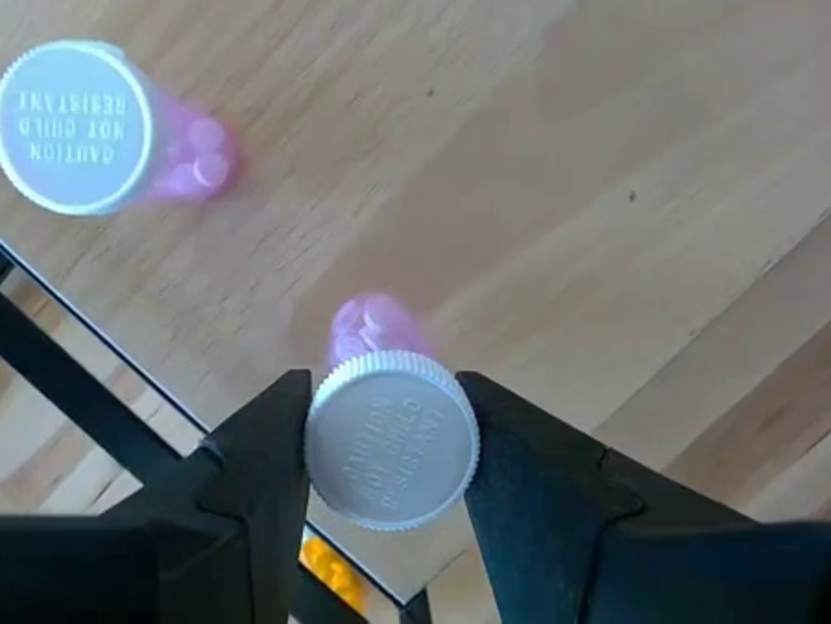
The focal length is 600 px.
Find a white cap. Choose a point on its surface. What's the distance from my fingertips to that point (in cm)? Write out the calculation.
Where the fingertips would meet: at (393, 401), depth: about 11.0 cm
White cap: at (390, 423), depth: about 8.8 cm
Ahead = object depth - fingertip depth = 8.8 - 11.0 = -2.2 cm
Right of the fingertips: about -0.2 cm
Down from the fingertips: about 0.0 cm
Distance = sqrt(ahead^2 + right^2 + down^2) = sqrt((-2.2)^2 + (-0.2)^2 + 0.0^2) = 2.2 cm
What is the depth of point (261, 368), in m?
0.160
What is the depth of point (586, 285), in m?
0.151
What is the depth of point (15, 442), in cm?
33.6
